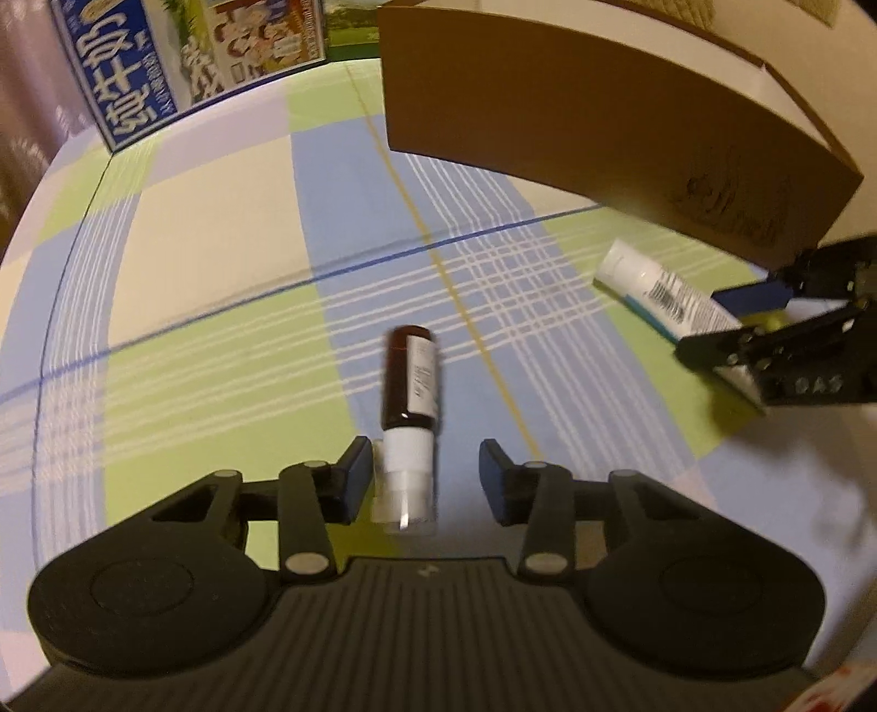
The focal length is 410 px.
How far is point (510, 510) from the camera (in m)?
0.10
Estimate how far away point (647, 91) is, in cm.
17.5
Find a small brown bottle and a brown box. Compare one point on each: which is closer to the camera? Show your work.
Small brown bottle: at (409, 411), depth ≈ 15.7 cm
Brown box: at (662, 122), depth ≈ 18.7 cm
Comparison: 15.7 < 18.7
Answer: small brown bottle
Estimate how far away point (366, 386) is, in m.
0.19
